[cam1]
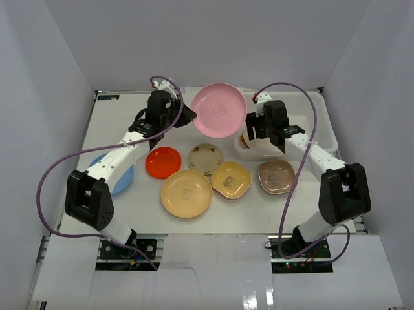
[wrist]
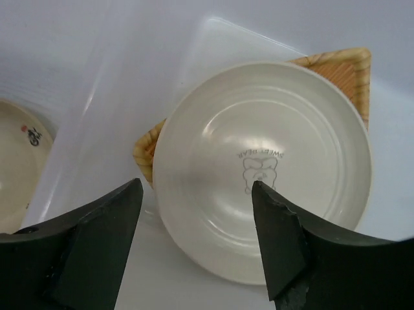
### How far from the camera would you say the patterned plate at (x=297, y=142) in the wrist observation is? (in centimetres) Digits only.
22.5

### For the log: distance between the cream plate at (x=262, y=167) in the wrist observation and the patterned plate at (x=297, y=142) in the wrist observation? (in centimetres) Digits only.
3.9

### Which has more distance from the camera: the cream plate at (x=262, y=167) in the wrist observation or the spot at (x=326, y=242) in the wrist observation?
cream plate at (x=262, y=167) in the wrist observation

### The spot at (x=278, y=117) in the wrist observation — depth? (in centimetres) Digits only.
22.1

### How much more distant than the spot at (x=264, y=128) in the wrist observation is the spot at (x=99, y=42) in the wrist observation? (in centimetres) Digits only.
4.1

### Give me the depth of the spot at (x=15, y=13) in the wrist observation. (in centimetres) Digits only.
25.9

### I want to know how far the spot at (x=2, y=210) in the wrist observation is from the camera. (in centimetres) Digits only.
25.2

